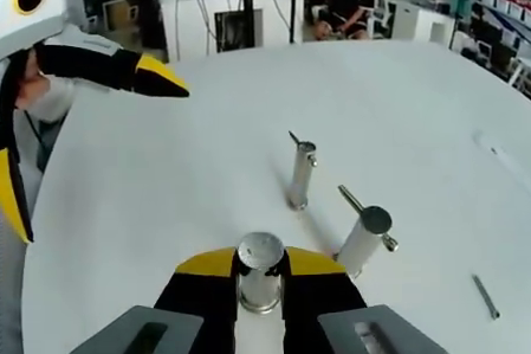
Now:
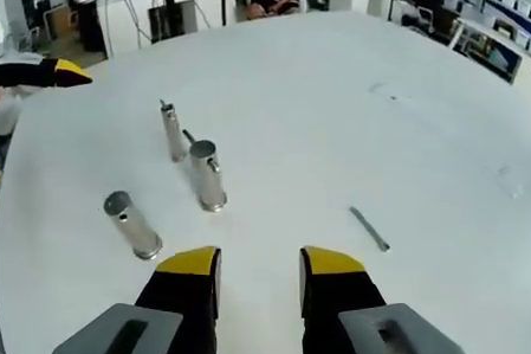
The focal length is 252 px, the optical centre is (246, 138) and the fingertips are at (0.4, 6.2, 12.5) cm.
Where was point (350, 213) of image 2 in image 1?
[472, 281]
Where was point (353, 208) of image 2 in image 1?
[475, 277]
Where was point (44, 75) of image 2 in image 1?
[117, 72]
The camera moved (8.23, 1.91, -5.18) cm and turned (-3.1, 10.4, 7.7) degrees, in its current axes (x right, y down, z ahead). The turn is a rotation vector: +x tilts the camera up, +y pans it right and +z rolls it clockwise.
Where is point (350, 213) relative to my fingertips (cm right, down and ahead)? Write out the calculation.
In image 1: (472, 281)
Lens distortion: too large to triangulate
Depth ≈ 20.4 cm
Right of the camera ≈ 9.3 cm
Down from the camera ≈ 6.7 cm
From the fingertips = (right, down, depth) - fingertips = (9.3, 6.7, 20.4) - (0.4, 6.2, 12.5) = (8.9, 0.5, 7.9) cm
Between the fingers? no
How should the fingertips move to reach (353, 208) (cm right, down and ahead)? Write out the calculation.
In image 1: (475, 277)
Lens distortion: too large to triangulate
Depth ≈ 20.7 cm
Right of the camera ≈ 9.6 cm
Down from the camera ≈ 6.4 cm
From the fingertips = (right, down, depth) - fingertips = (9.6, 6.4, 20.7) - (0.4, 6.2, 12.5) = (9.2, 0.2, 8.2) cm
Between the fingers? no
